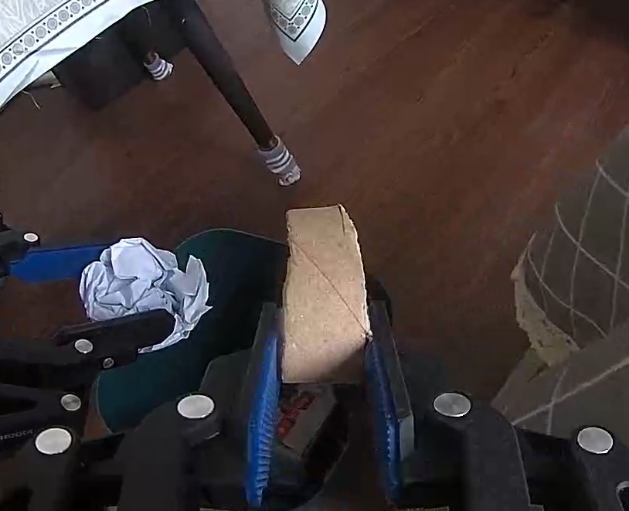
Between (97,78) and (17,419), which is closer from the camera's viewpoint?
(17,419)

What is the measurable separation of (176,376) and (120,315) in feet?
1.017

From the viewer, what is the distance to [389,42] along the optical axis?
1012mm

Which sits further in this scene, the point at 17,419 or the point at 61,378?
the point at 61,378

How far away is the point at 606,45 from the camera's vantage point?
2.919ft

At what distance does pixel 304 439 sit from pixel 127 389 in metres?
0.227

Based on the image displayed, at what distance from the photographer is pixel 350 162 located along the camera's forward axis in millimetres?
837

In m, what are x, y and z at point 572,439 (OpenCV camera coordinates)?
(0.046, 0.035, 0.073)

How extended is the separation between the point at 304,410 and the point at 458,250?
33.8 cm

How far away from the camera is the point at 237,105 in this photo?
0.688 m

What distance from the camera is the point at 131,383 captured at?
1.379ft

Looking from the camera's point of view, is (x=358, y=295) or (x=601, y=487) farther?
(x=358, y=295)

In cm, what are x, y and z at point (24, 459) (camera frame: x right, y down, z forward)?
(-5.1, 3.8, 6.7)

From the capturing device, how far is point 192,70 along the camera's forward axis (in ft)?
3.581

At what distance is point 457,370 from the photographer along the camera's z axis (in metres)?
0.611

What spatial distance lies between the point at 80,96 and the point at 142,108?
0.618 feet

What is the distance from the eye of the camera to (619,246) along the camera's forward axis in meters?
0.176
